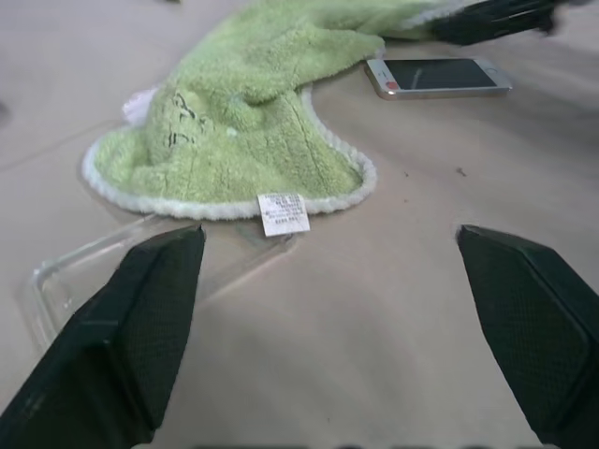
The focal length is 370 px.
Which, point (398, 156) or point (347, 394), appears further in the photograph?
point (398, 156)

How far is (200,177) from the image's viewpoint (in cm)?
20.3

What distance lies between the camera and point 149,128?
225 millimetres

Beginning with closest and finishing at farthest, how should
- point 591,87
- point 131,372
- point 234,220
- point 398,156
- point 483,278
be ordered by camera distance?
point 131,372, point 483,278, point 234,220, point 398,156, point 591,87

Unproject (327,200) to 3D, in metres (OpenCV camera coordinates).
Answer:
(0.015, -0.014, 0.206)

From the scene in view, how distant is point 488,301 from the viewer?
0.09 meters

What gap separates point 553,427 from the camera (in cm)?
6.5

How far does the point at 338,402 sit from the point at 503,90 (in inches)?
11.42

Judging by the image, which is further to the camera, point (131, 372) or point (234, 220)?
point (234, 220)

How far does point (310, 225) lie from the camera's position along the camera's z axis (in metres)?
0.20

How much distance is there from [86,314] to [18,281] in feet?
0.45

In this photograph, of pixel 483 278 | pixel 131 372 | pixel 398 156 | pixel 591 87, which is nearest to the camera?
pixel 131 372

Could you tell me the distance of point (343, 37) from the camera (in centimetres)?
32.1

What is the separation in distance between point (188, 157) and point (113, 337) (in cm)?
16.8

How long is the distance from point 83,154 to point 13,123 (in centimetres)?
6.8

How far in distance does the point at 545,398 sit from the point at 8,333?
18.3 cm

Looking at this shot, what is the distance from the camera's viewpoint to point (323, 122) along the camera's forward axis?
265 millimetres

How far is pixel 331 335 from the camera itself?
0.519 feet

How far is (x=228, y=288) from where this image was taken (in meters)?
0.17

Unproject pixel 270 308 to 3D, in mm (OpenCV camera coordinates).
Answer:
(-13, 37, 168)

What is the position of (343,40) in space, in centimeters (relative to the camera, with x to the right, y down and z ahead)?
(3.8, -16.1, 31.8)

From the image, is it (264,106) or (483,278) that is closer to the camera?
(483,278)
